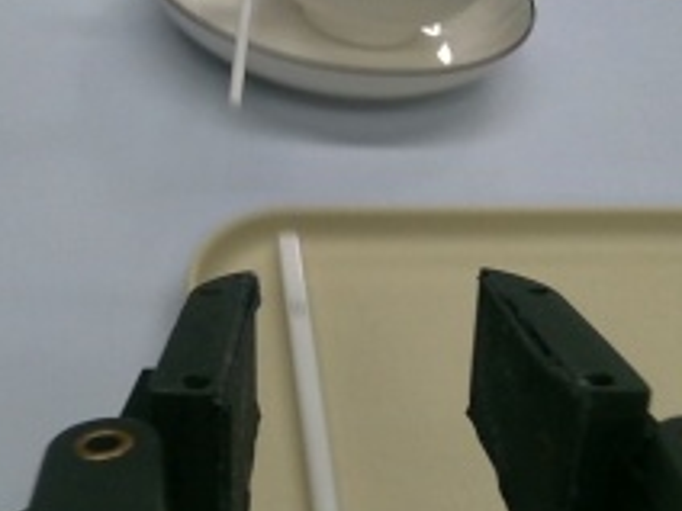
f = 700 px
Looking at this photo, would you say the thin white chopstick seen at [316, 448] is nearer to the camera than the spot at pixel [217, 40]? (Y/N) Y
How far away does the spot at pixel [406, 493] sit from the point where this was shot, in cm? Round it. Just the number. 18
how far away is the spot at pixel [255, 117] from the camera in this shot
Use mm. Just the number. 288
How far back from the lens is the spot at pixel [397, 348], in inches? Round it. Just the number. 8
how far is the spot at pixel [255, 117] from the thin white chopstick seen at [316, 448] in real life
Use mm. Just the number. 153
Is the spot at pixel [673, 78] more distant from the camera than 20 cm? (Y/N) Y
